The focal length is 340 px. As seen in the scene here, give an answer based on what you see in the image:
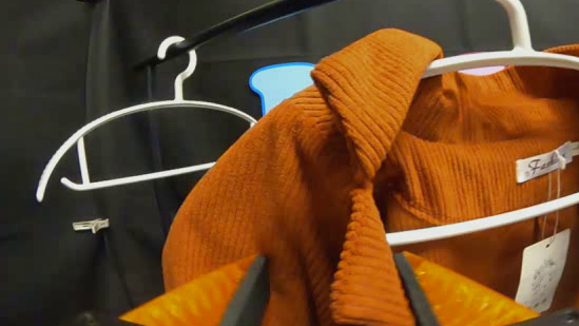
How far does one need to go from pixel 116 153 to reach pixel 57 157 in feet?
1.933

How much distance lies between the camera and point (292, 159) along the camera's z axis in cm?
13.3

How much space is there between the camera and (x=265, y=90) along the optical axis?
67.8 centimetres

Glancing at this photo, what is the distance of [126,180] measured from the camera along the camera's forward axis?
1.102 feet

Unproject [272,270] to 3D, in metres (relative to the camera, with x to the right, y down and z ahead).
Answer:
(-0.008, 0.054, 0.140)

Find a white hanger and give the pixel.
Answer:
(515, 59)

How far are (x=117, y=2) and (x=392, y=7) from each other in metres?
0.744

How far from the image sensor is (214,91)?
0.725m

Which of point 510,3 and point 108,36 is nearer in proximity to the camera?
point 510,3

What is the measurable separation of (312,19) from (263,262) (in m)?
0.634

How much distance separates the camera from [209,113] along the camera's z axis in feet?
2.412

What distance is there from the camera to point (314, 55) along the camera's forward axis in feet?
2.145

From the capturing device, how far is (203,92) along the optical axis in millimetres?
734

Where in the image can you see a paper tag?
(543, 267)

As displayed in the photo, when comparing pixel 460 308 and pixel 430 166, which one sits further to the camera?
pixel 430 166

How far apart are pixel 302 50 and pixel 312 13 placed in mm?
93

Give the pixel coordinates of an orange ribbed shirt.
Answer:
(455, 159)

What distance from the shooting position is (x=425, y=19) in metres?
0.570

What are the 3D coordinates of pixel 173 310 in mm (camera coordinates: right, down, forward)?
(-37, 54, 93)

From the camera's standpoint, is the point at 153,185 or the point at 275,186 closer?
the point at 275,186
